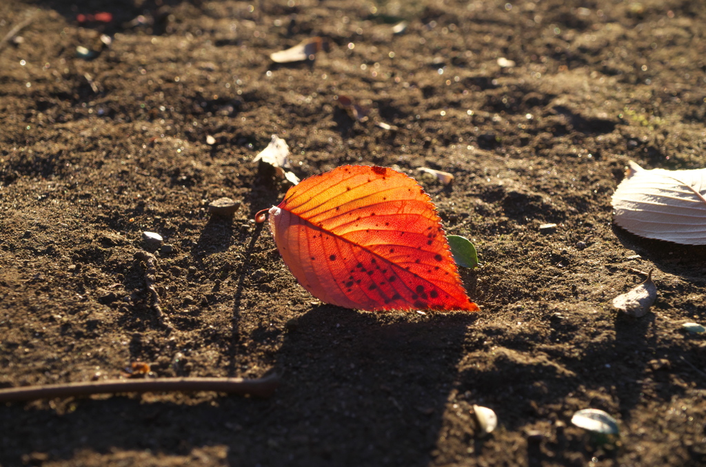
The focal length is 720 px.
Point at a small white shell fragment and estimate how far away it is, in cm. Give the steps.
Position in the image: (595, 421)
Edge pixels: (573, 415), (619, 429)
Size in pixels = √((619 - 573)² + (429 - 415)²) = 48 px
True size ≈ 1.4 cm
Depth = focal length × true size / size in pixels = 720 × 1.4 / 48 = 21.0 cm
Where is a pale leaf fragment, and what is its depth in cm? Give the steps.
Position in the image: (298, 52)
Edge pixels: (271, 60), (323, 43)
Size in pixels = √((323 - 271)² + (60 - 43)²) = 55 px
True size ≈ 2.9 cm
Depth = focal length × true size / size in pixels = 720 × 2.9 / 55 = 38.0 cm
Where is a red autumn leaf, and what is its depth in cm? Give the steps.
Position in the image: (368, 242)
Edge pixels: (282, 202), (478, 308)
Size in pixels = √((478 - 282)² + (308 - 202)²) = 223 px
True size ≈ 7.2 cm
Depth = focal length × true size / size in pixels = 720 × 7.2 / 223 = 23.2 cm
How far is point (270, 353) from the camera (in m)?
0.225
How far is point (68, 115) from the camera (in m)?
0.324
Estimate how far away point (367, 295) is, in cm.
23.0
